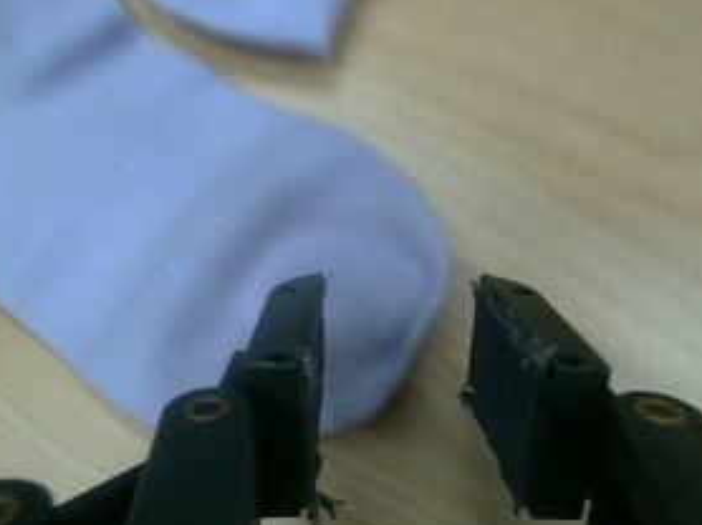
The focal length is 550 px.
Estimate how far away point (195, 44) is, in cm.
15.8
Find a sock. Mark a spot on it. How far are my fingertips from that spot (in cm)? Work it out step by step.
Where the fingertips would meet: pixel (388, 329), depth ≈ 11.2 cm
Sock: pixel (127, 195), depth ≈ 14.2 cm
Ahead = object depth - fingertip depth = 14.2 - 11.2 = 3.0 cm
Right of the fingertips ≈ -6.5 cm
Down from the fingertips ≈ -3.3 cm
Distance = √(ahead² + right² + down²) = √(3.0² + (-6.5)² + (-3.3)²) = 7.9 cm
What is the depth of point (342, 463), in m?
0.12
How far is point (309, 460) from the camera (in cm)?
7.5
